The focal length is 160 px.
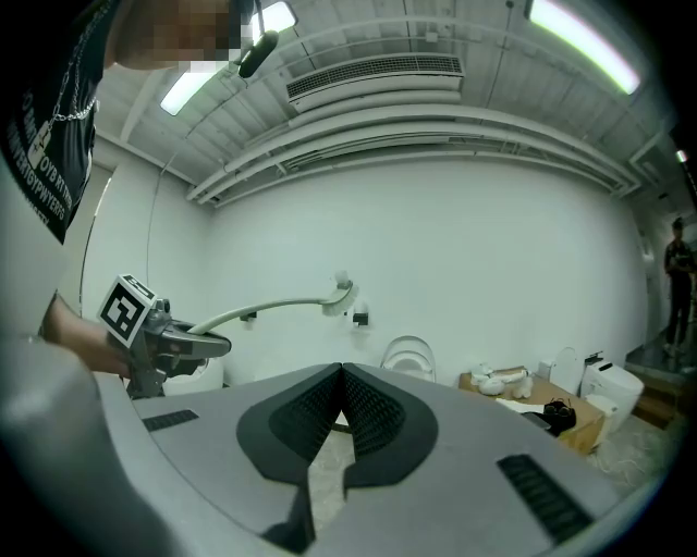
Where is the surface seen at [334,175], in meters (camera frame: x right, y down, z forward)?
(-0.123, -1.010, 1.471)

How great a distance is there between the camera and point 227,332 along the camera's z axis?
157.9 centimetres

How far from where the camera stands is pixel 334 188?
1445mm

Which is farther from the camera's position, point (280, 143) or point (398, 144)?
point (398, 144)

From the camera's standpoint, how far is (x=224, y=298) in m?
1.655

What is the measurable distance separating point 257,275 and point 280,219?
2.036 feet

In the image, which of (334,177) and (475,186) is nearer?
(475,186)

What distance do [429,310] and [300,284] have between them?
1046 millimetres

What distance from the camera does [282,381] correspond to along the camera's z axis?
7.4 centimetres

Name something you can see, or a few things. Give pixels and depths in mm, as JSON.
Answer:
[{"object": "toilet", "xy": [410, 356], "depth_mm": 874}, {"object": "brush", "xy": [338, 297], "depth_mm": 371}]

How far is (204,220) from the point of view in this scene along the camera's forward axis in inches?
74.05

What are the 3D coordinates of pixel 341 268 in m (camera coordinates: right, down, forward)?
(-0.048, -0.082, 1.310)

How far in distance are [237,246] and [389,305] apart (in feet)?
5.778

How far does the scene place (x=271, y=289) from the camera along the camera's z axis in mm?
1474

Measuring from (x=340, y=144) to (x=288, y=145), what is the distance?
0.486 metres

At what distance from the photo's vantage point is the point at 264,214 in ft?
5.439

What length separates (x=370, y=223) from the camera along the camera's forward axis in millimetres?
1294

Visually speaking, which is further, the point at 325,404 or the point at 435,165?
the point at 435,165
